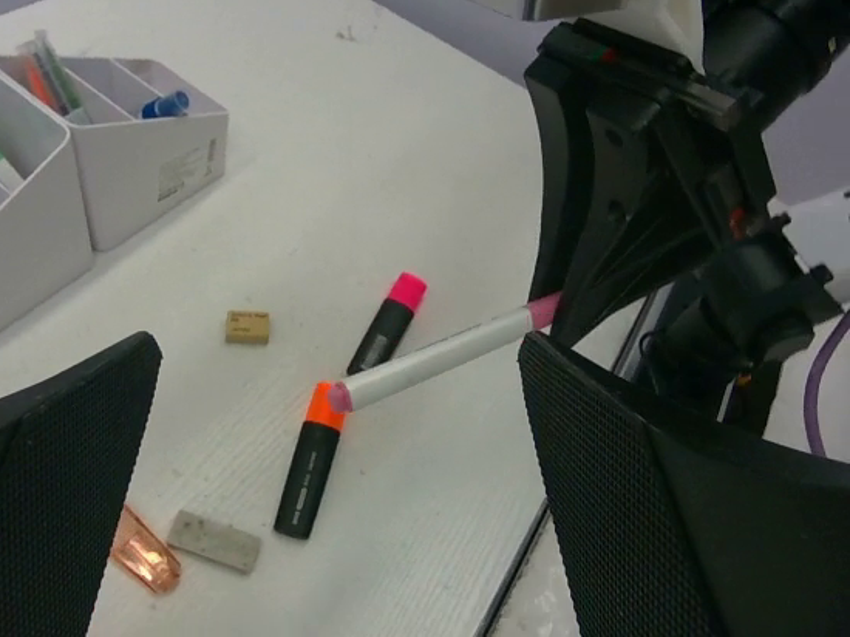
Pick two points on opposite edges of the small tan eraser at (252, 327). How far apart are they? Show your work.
Real span ≈ 3.2 cm
Opposite edges: (226, 326), (269, 329)
Span in pixels = √((269 - 226)² + (329 - 326)²) = 43 px
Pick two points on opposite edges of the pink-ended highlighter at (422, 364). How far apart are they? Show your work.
Real span ≈ 10.3 cm
Opposite edges: (331, 402), (556, 310)
Span in pixels = √((556 - 331)² + (402 - 310)²) = 243 px
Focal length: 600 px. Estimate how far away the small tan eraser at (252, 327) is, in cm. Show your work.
Distance from the camera = focal length × real span / span in pixels = 600 × 3.2 / 43 = 44.7 cm
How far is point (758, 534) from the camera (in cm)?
6.0
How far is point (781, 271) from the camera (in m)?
0.405
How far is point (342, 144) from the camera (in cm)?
61.6
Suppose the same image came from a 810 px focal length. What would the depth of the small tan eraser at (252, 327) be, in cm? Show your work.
Distance from the camera = focal length × real span / span in pixels = 810 × 3.2 / 43 = 60.3 cm
